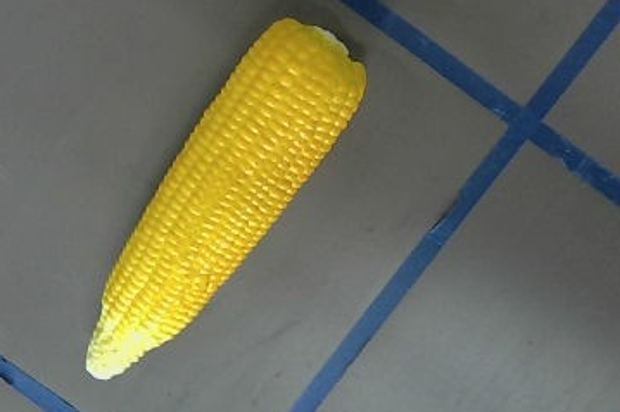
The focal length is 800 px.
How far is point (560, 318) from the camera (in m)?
0.36
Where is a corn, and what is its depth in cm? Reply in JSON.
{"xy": [292, 95], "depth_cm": 30.8}
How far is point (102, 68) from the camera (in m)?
0.36
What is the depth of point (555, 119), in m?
0.35
